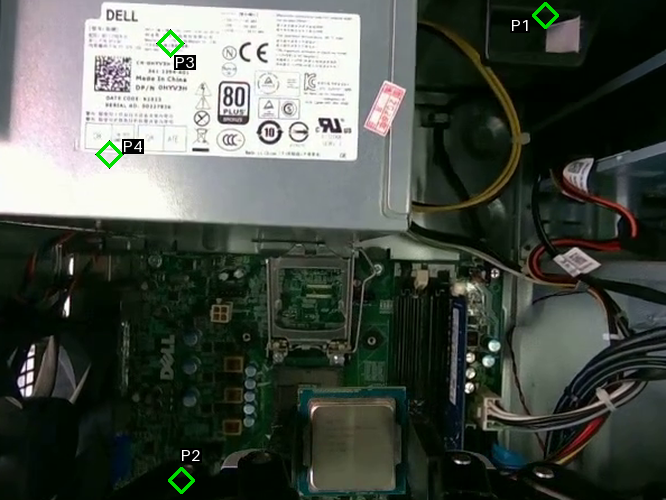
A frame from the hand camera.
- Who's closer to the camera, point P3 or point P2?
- Should be point P2.
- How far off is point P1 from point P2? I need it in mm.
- About 161 millimetres apart.
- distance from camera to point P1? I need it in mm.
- 134 millimetres from the camera.
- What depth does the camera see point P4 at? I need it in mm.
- 122 millimetres or so.
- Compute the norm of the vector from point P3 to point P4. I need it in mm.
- About 36 millimetres, straight-line.
